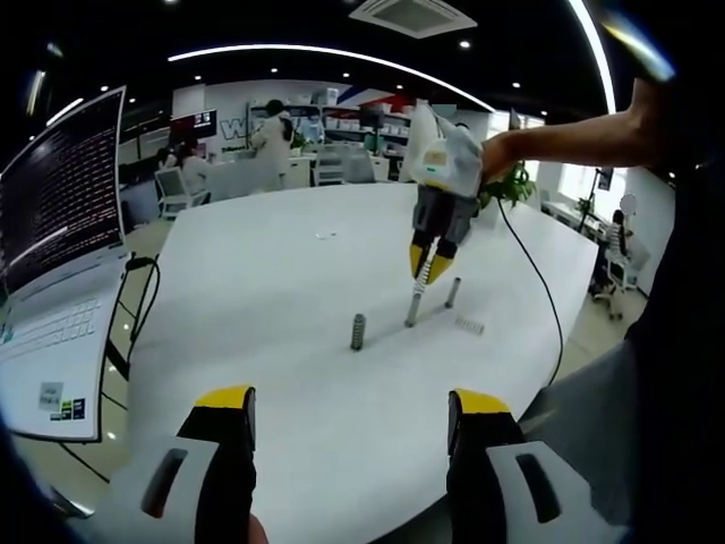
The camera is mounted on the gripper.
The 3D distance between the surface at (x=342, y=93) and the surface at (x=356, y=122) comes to 0.89 m.
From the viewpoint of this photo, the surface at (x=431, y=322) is 0.38 m away.
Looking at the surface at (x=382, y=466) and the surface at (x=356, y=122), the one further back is the surface at (x=356, y=122).
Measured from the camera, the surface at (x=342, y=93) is 4.49 m away.
